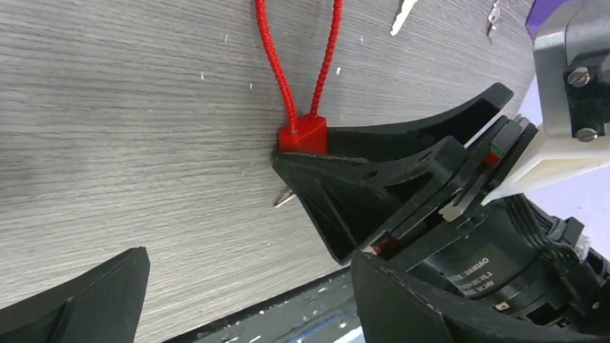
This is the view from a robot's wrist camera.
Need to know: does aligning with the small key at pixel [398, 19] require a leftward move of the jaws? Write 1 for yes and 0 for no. 0
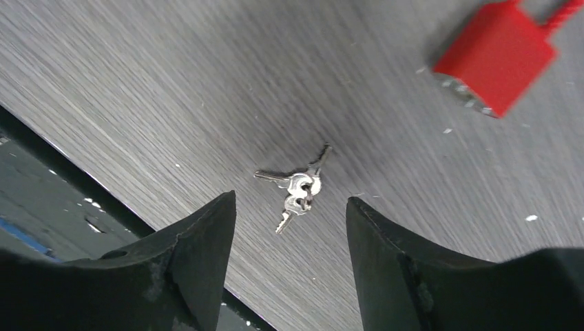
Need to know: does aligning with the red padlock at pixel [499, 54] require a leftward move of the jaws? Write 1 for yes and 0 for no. 0
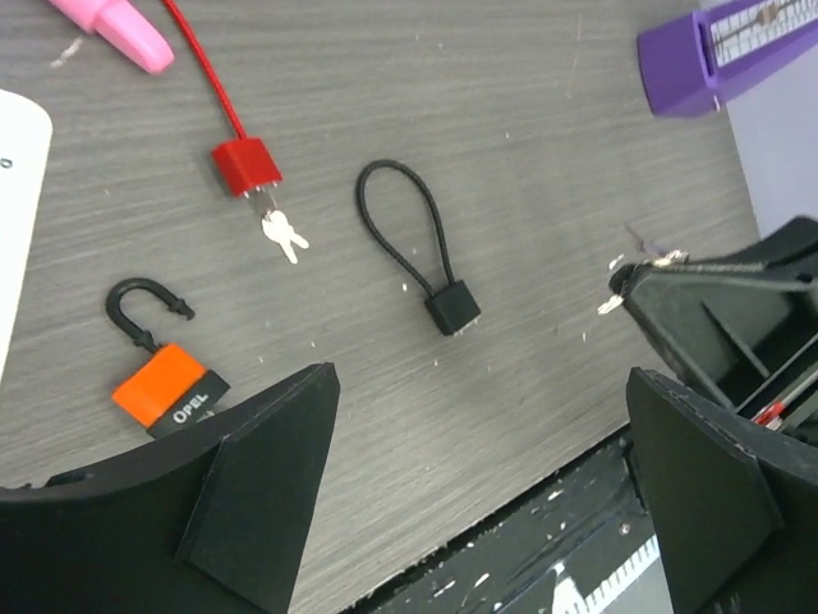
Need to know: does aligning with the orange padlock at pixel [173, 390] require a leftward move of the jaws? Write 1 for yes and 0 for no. 1
